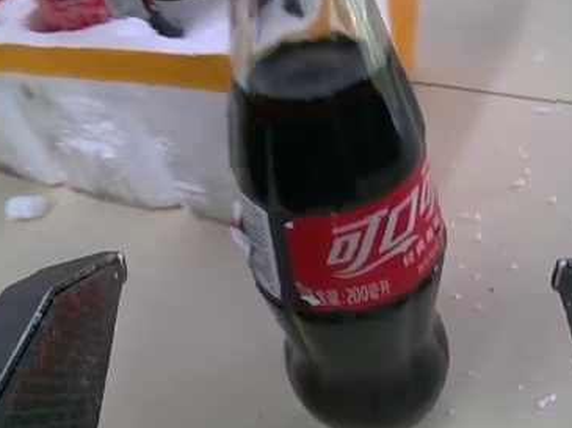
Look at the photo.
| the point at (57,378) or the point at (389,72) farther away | The point at (389,72) |
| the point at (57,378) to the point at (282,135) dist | 8 cm |
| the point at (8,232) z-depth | 34 cm |
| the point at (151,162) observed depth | 28 cm |
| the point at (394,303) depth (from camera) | 16 cm |
